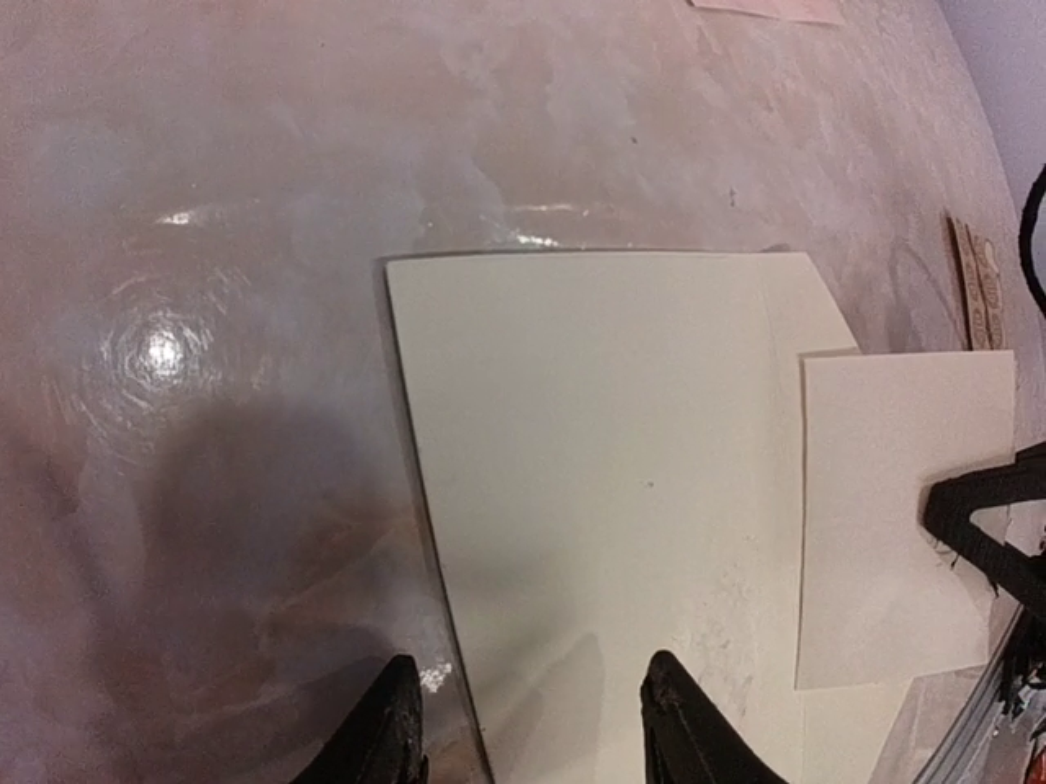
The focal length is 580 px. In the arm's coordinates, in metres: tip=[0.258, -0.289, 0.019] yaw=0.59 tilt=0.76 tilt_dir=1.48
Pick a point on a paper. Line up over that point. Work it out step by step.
Paper: at (899, 423)
Where the gripper would land: (498, 658)
Offset right in the image ≈ 0.123 m
Offset up in the image ≈ 0.045 m
Image right, in the arm's axes = (cos(yaw), sin(yaw)) = (cos(0.59), sin(0.59)) = (0.831, 0.556)
Image up, in the arm's axes = (-sin(yaw), cos(yaw)) = (-0.556, 0.831)
Move = offset right × image right + offset up × image up = 0.123 × (0.831, 0.556) + 0.045 × (-0.556, 0.831) = (0.077, 0.106) m
New position = tip + move = (0.258, -0.289) + (0.077, 0.106) = (0.335, -0.183) m
Distance to move = √(0.077² + 0.106²) = 0.131 m
Already lined up (within 0.02 m)? 0.131 ≥ 0.02, so no
